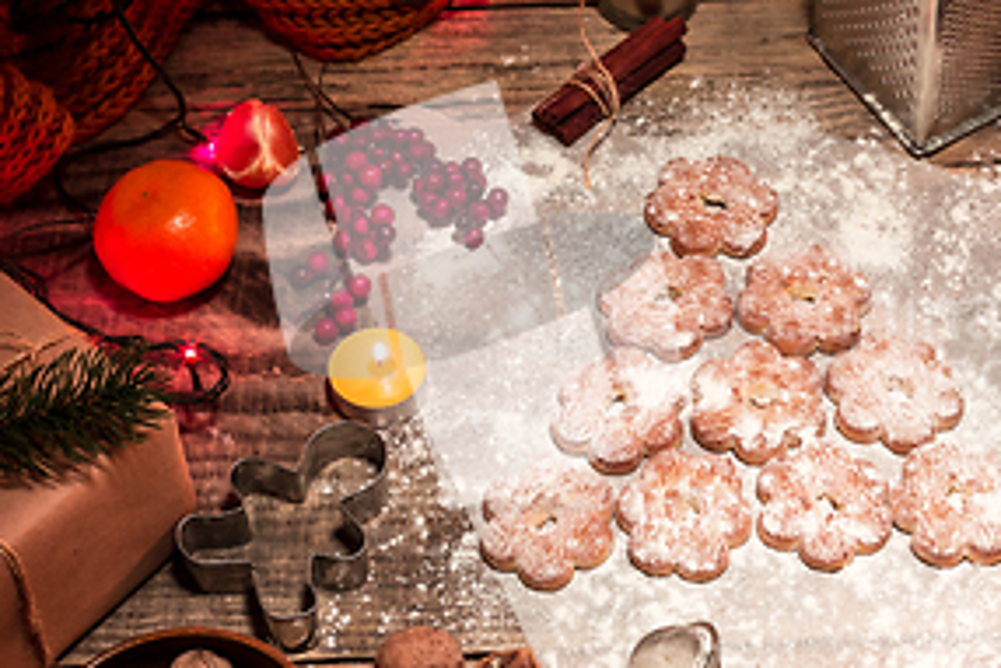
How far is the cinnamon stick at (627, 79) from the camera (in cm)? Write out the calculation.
Edge pixels: (543, 131), (684, 21)
Real span: about 8.3 cm
Span in pixels = sqrt((684 - 543)^2 + (131 - 21)^2) = 179 px
Focal length: about 1290 px
Distance from the camera = focal length * real span / span in pixels = 1290 * 8.3 / 179 = 59.8 cm
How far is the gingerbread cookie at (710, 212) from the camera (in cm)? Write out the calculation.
Edge pixels: (644, 206), (778, 206)
Real span: about 5.9 cm
Span in pixels = 778 - 644 = 134 px
Distance from the camera = focal length * real span / span in pixels = 1290 * 5.9 / 134 = 56.8 cm
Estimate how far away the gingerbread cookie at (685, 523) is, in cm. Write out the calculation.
Edge pixels: (617, 515), (752, 515)
Real span: about 5.3 cm
Span in pixels = 752 - 617 = 135 px
Distance from the camera = focal length * real span / span in pixels = 1290 * 5.3 / 135 = 50.6 cm
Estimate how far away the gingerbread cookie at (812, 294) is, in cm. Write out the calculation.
Edge pixels: (736, 300), (870, 299)
Real span: about 5.7 cm
Span in pixels = sqrt((870 - 736)^2 + (300 - 299)^2) = 134 px
Distance from the camera = focal length * real span / span in pixels = 1290 * 5.7 / 134 = 54.9 cm
